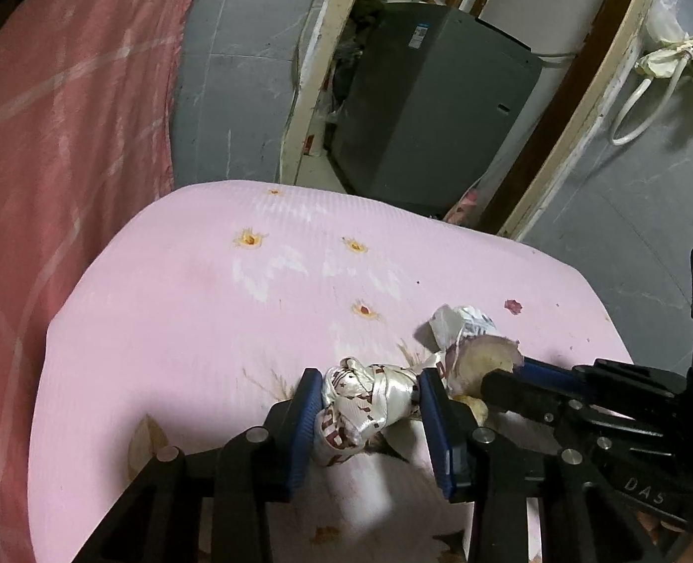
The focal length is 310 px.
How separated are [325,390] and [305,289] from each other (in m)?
0.06

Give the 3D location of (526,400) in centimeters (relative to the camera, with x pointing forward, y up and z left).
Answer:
(10.9, -5.1, -7.8)

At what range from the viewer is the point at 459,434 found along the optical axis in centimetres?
7.4

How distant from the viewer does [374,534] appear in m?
0.08

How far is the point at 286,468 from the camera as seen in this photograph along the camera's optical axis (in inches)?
2.62

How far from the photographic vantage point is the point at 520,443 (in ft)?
0.40

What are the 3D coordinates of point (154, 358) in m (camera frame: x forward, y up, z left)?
(0.105, -0.030, 0.080)

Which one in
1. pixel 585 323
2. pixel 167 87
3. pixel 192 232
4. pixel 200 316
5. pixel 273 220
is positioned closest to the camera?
pixel 200 316

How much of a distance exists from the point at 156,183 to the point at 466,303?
39.3 centimetres

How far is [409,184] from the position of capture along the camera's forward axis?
1088 millimetres

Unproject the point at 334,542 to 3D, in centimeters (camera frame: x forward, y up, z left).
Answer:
(7.7, -9.0, 0.6)

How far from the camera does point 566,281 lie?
255 millimetres

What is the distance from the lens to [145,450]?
0.08 metres

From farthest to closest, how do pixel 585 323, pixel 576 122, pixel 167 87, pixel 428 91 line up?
pixel 428 91, pixel 576 122, pixel 167 87, pixel 585 323

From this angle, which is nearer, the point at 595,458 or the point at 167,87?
the point at 595,458

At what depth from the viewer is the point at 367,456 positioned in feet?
0.35

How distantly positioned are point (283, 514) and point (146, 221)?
0.18 metres

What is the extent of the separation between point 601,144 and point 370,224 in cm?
89.5

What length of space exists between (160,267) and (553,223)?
1040mm

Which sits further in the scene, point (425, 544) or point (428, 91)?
point (428, 91)

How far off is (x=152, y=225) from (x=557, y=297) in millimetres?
321

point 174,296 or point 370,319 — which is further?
point 370,319

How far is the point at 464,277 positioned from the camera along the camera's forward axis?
8.31 inches
